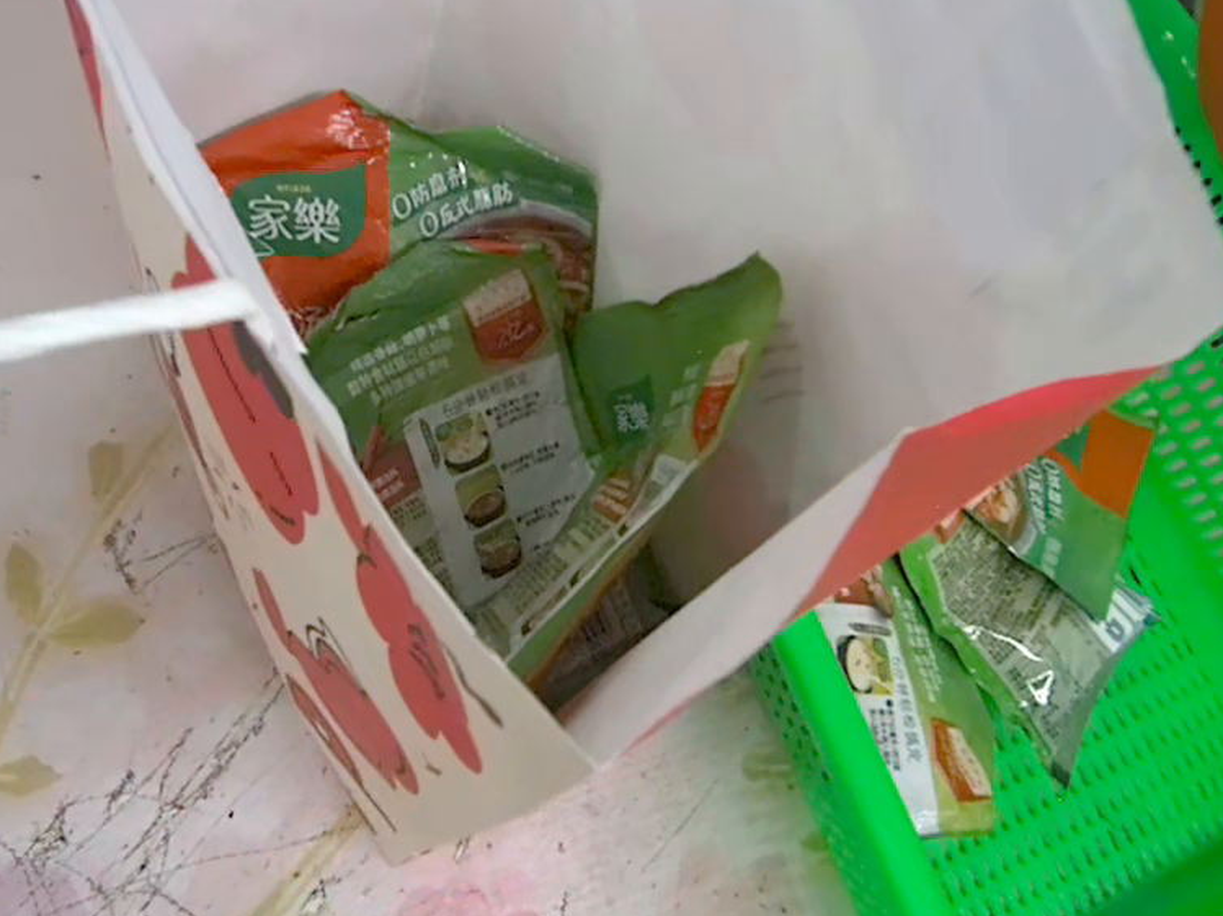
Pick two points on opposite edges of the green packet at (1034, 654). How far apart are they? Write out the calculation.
Actual span ≈ 7.4 cm
Edges: (917, 596), (1104, 689)
Span in pixels = √((1104 − 917)² + (689 − 596)²) = 209 px
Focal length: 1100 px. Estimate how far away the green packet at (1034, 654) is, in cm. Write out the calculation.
Distance from the camera = focal length × actual span ÷ span in pixels = 1100 × 7.4 ÷ 209 = 38.9 cm
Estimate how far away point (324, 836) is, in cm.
35.9
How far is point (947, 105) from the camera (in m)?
0.200
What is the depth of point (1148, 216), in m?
0.164
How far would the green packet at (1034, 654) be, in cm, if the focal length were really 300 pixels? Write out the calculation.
Distance from the camera = focal length × actual span ÷ span in pixels = 300 × 7.4 ÷ 209 = 10.6 cm
